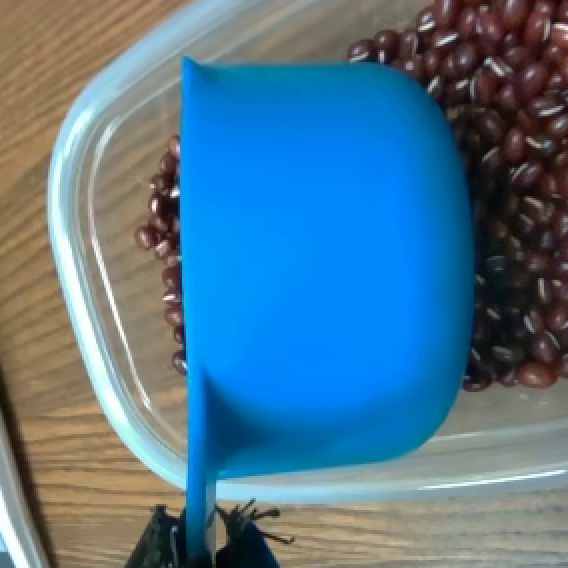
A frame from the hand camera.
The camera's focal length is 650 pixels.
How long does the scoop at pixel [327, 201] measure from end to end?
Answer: Roughly 7.3 cm
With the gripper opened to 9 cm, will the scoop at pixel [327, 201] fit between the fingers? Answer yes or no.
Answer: Yes
